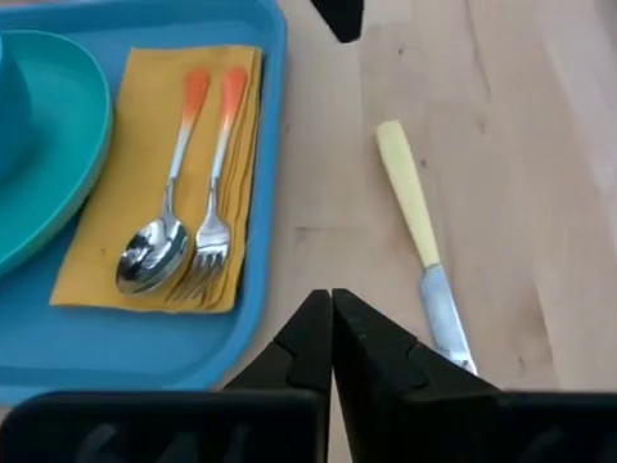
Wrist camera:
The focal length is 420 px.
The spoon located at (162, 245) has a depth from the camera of 25.0 centimeters.
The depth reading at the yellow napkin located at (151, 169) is 29.5 centimeters.
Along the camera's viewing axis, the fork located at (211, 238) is 26.0 centimeters out.
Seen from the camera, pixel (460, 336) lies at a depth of 23.3 centimeters.
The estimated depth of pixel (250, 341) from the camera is 22.4 centimeters.
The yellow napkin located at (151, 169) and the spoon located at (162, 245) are 7.4 centimeters apart.
